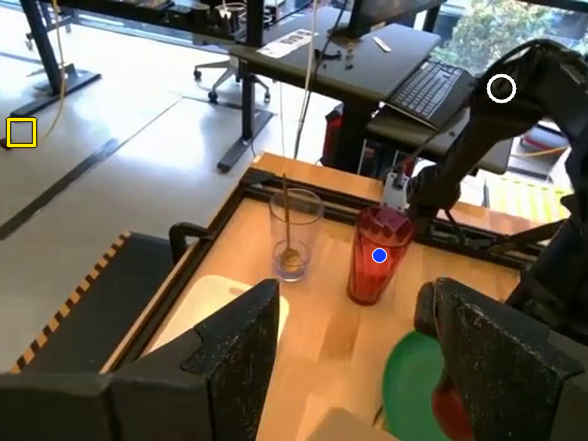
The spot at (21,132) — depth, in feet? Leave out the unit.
7.8

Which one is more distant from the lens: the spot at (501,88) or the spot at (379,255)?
spot at (379,255)

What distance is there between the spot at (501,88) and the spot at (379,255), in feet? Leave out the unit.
0.9

